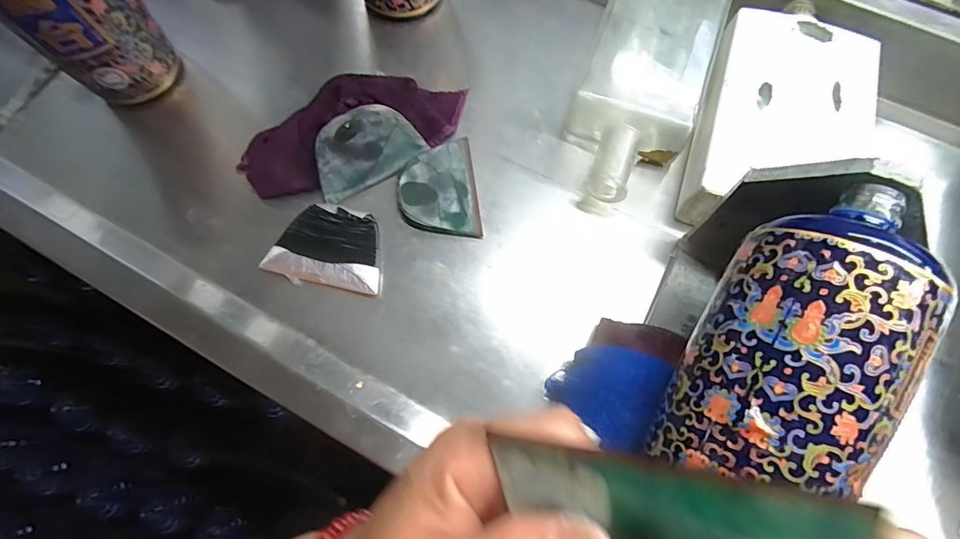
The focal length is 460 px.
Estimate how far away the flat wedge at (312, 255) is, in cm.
33.8
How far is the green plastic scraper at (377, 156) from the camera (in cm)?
35.2
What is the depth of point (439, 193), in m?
0.348
